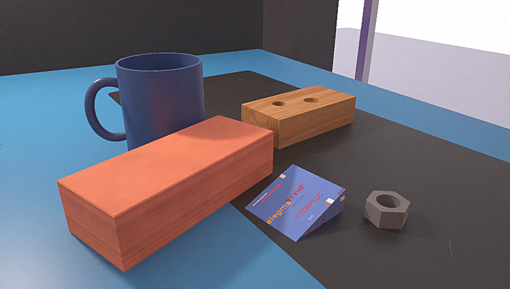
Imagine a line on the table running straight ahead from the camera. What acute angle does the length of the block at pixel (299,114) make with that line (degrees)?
50
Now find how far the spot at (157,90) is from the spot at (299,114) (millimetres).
173
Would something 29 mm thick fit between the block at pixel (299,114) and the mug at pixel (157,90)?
yes
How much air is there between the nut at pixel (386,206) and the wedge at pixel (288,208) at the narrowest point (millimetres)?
18
